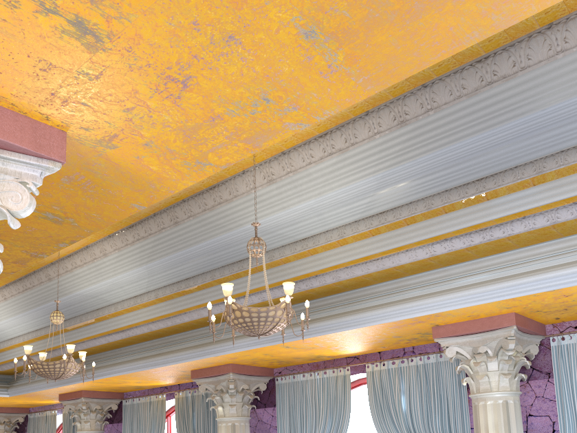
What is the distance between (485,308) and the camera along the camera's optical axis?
6.44 metres

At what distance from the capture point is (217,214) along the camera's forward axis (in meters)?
7.45

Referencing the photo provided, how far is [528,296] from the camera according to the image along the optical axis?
602cm

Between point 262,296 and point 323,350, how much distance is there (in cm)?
144

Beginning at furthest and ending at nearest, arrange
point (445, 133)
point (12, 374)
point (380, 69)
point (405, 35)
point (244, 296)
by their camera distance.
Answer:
point (12, 374) → point (244, 296) → point (445, 133) → point (380, 69) → point (405, 35)

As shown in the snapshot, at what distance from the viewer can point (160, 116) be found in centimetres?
278

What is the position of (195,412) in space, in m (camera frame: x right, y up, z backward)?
(-1.86, -3.85, -11.25)

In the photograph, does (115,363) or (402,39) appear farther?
(115,363)

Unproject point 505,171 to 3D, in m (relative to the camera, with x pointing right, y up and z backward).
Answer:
(2.01, 0.39, -5.70)

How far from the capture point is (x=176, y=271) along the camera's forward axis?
336 inches

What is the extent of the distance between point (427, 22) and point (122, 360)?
9.49m

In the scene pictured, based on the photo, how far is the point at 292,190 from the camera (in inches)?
265

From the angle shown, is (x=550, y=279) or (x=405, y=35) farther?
(x=550, y=279)

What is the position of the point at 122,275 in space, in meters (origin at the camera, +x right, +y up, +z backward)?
(-2.50, -0.88, -8.90)

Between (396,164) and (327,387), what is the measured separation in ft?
15.3

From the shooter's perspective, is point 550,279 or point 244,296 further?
point 244,296

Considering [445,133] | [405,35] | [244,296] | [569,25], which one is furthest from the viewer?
[244,296]

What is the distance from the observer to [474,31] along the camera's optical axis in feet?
7.72

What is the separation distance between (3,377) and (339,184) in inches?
435

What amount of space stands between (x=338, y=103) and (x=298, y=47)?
1.34 ft

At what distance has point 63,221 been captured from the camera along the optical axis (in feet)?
12.5

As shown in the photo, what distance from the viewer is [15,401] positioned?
14254 millimetres

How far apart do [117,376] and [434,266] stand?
6.52 metres
